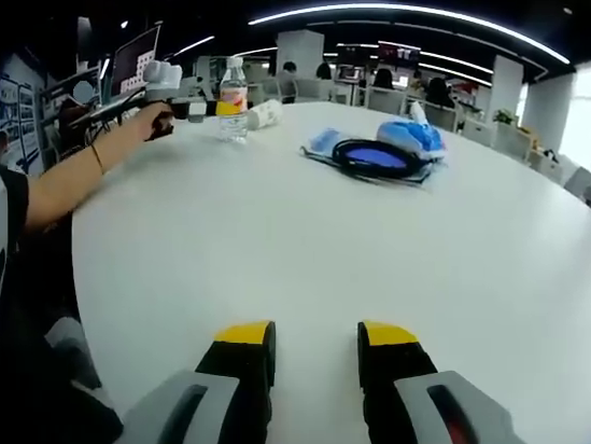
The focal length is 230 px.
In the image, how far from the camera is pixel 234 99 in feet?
1.250

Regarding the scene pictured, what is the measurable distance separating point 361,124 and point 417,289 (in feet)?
2.008

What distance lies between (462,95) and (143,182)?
5.727m

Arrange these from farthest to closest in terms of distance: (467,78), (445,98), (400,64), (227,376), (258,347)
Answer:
(467,78), (400,64), (445,98), (258,347), (227,376)

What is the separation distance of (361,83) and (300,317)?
4282mm

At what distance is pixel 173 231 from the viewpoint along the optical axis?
0.682ft

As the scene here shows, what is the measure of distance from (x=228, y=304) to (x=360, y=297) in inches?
3.61

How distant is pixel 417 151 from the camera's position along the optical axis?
334mm

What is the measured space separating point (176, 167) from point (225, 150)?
0.103 meters

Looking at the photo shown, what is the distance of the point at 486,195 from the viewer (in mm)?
296

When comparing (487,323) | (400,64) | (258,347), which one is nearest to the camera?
(258,347)

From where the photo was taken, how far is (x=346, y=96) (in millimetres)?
3570

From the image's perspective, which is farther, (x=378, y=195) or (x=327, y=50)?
(x=327, y=50)

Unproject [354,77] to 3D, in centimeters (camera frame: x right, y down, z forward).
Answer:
(102.8, -262.9, 343.7)

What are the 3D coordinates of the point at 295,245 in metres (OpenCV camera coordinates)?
(0.000, 0.020, 0.197)

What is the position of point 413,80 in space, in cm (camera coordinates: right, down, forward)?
(183.5, -226.4, 275.6)

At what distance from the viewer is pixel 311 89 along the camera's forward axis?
312.5cm

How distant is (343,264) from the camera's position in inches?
7.00

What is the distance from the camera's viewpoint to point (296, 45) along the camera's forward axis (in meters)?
4.234

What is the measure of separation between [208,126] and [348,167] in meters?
0.478

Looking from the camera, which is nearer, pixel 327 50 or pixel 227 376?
pixel 227 376

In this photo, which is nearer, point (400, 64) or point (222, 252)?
point (222, 252)

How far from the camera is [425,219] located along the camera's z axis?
0.231 m
